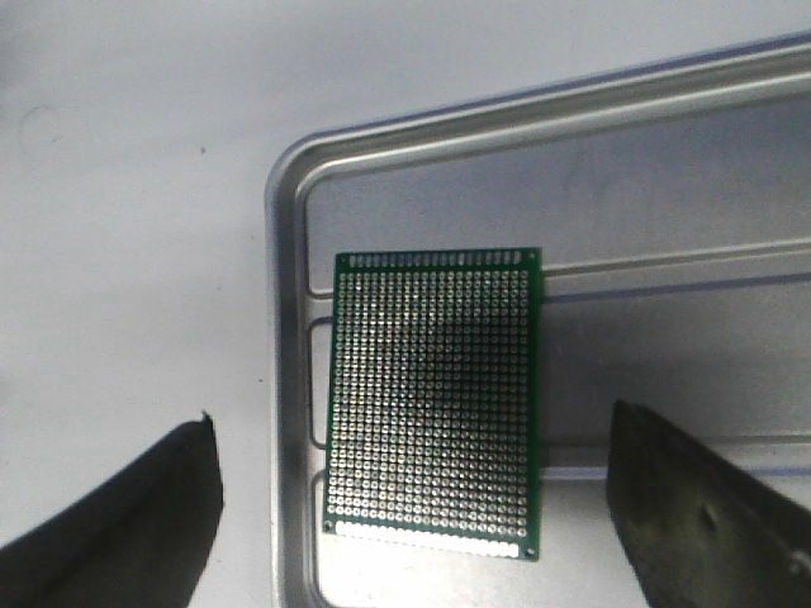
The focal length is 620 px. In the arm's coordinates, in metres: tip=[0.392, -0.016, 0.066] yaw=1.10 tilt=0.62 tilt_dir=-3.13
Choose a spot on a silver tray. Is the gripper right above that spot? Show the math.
Silver tray: pixel (285, 380)
Where the gripper would land: (481, 442)
Offset right in the picture ~ -0.058 m
Offset up in the picture ~ 0.017 m
Picture right, in the arm's axes = (cos(yaw), sin(yaw)) = (cos(1.10), sin(1.10)) = (0.454, 0.891)
Picture up, in the arm's axes = (-sin(yaw), cos(yaw)) = (-0.891, 0.454)
Move = offset right * picture right + offset up * picture up = -0.058 * (0.454, 0.891) + 0.017 * (-0.891, 0.454) = (-0.041, -0.044) m
New position = tip + move = (0.392, -0.016) + (-0.041, -0.044) = (0.351, -0.060) m
Length of the move = sqrt((-0.041)**2 + (-0.044)**2) = 0.060 m
Lined up (within 0.02 m)? 0.060 >= 0.02, so no
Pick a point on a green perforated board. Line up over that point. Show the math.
Green perforated board: pixel (435, 402)
Where the gripper would land: (481, 442)
Offset right in the picture ~ -0.012 m
Offset up in the picture ~ 0.011 m
Picture right, in the arm's axes = (cos(yaw), sin(yaw)) = (cos(1.10), sin(1.10)) = (0.454, 0.891)
Picture up, in the arm's axes = (-sin(yaw), cos(yaw)) = (-0.891, 0.454)
Move = offset right * picture right + offset up * picture up = -0.012 * (0.454, 0.891) + 0.011 * (-0.891, 0.454) = (-0.015, -0.006) m
New position = tip + move = (0.392, -0.016) + (-0.015, -0.006) = (0.377, -0.022) m
Length of the move = sqrt((-0.015)**2 + (-0.006)**2) = 0.016 m
Already lined up (within 0.02 m)? 0.016 < 0.02, so yes
